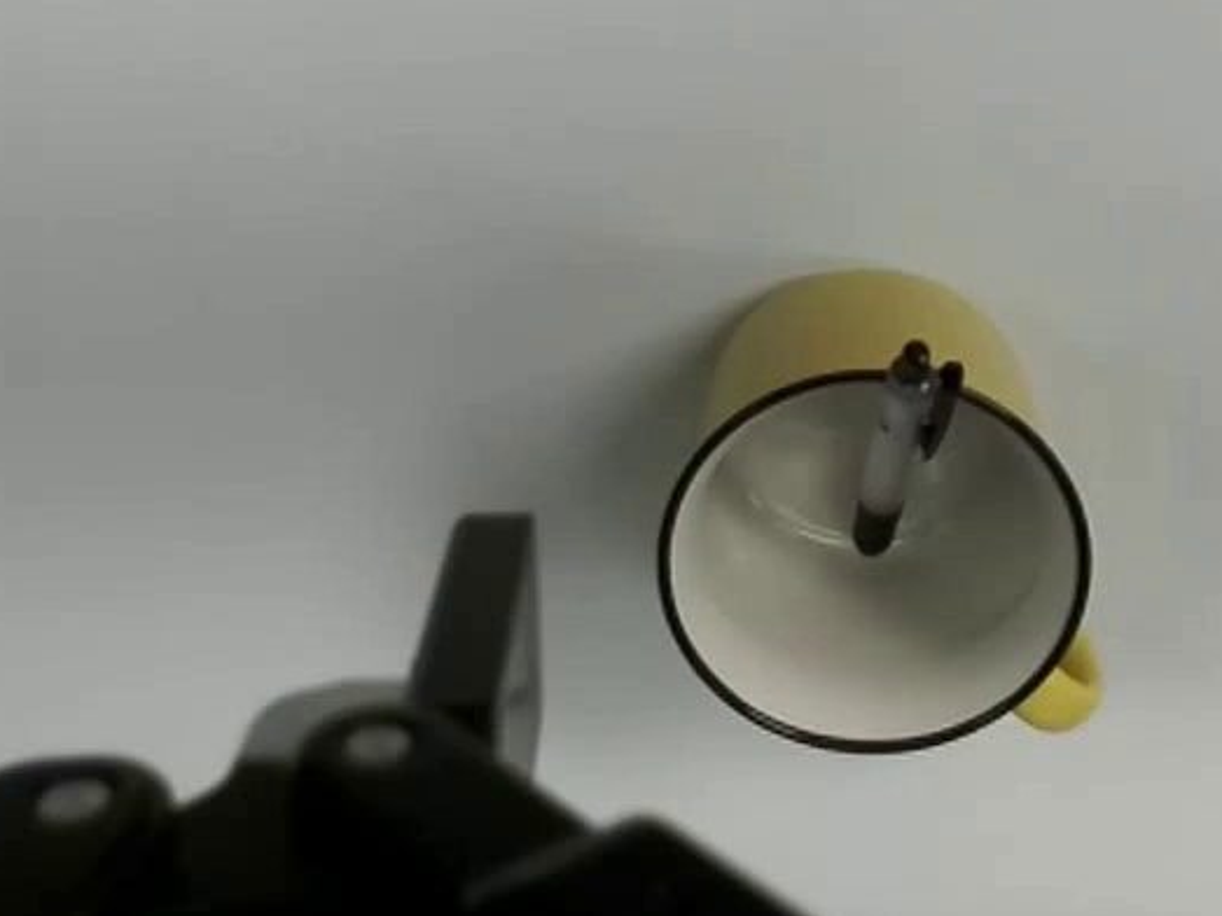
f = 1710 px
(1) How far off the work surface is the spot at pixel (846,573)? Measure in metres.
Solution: 0.021 metres
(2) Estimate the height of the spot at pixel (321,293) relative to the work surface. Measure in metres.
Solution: 0.000 metres
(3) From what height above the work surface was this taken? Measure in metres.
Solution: 0.405 metres
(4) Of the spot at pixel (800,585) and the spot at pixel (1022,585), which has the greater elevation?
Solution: the spot at pixel (1022,585)
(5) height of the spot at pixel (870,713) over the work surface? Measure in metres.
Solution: 0.073 metres
